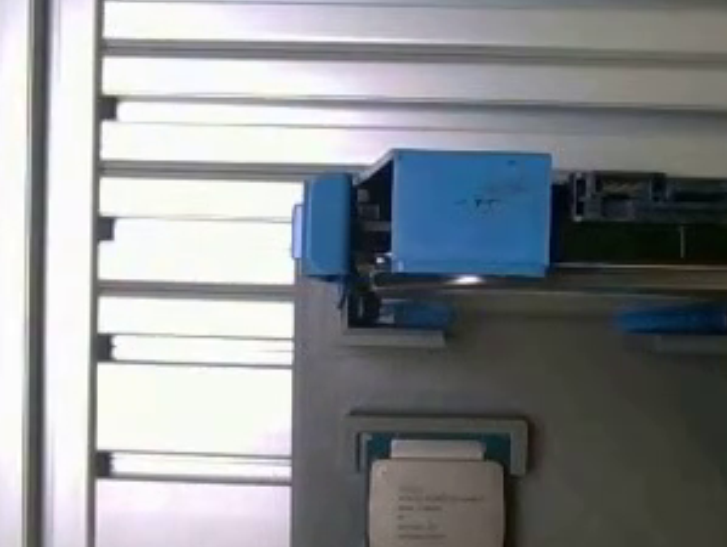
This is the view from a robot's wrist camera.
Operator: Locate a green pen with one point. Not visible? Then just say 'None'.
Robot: None
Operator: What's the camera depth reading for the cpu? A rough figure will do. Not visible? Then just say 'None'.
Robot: 29 centimeters.
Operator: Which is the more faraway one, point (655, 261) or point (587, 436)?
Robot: Point (587, 436).
